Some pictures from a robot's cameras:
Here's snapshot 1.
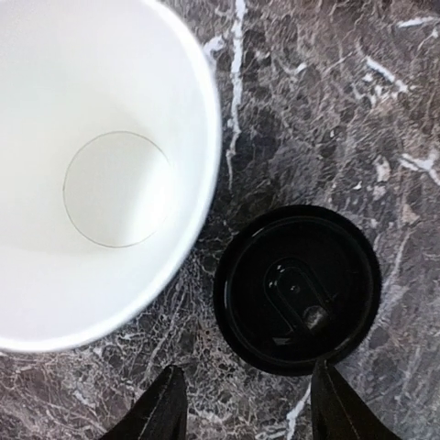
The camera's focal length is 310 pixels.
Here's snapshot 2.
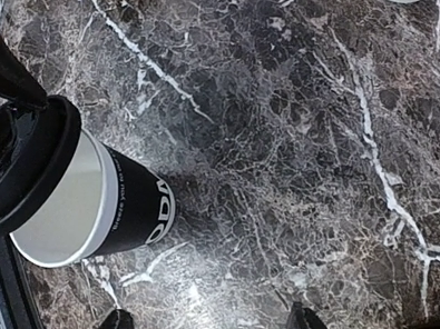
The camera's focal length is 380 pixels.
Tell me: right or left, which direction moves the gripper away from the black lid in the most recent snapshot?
Right.
